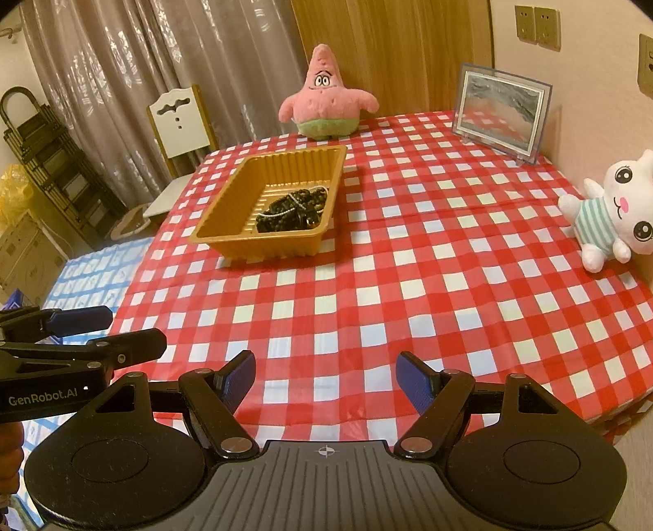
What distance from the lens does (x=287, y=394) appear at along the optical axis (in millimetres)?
298

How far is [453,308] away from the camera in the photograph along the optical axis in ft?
1.070

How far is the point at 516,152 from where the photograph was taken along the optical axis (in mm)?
500

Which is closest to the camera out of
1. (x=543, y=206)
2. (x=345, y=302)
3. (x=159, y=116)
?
(x=345, y=302)

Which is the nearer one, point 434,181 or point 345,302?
point 345,302

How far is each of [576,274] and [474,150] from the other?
362 millimetres

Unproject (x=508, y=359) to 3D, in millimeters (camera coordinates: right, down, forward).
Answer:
(187, 94, 265)

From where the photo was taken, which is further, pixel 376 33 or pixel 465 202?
pixel 376 33

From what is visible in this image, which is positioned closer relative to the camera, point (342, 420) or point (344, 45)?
point (342, 420)

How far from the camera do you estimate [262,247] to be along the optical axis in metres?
0.427

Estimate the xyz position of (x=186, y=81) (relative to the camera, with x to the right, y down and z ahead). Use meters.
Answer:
(-0.763, -1.023, 1.349)

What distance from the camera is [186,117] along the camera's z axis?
1.446 m

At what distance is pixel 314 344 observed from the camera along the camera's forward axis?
1.105 feet

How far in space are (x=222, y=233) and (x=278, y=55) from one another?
1.323 metres

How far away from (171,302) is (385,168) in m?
0.449

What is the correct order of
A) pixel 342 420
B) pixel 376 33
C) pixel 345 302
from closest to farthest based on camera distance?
pixel 342 420 < pixel 345 302 < pixel 376 33

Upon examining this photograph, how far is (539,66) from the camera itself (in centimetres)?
42.6

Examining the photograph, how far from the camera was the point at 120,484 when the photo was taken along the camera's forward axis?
0.035 m

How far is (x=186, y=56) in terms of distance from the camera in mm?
1259

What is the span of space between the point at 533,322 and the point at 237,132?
1.744 metres

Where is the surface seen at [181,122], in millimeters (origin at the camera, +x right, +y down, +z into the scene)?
(-810, -814, 1466)

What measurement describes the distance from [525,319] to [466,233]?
0.516 feet

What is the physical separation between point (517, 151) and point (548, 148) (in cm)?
10.1
